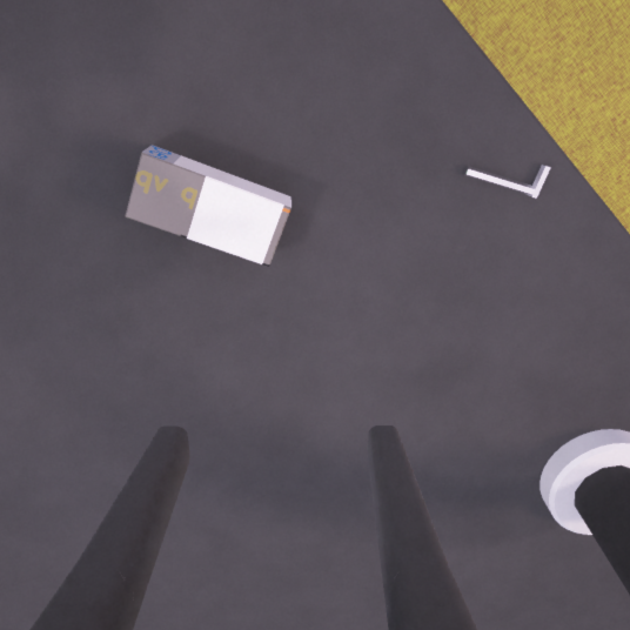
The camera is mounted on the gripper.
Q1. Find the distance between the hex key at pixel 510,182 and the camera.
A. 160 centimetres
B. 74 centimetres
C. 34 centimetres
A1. C

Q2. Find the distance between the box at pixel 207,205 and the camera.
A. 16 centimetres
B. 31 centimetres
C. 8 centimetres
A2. B

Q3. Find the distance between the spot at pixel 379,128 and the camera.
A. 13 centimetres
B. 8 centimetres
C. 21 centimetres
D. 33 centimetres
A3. D

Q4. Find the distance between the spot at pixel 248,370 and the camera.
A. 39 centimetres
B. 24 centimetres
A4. A

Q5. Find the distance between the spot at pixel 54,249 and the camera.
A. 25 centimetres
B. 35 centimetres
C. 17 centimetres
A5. B

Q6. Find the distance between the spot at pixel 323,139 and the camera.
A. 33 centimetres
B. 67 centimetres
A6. A

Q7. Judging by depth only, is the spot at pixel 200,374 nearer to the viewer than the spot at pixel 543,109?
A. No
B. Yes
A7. B

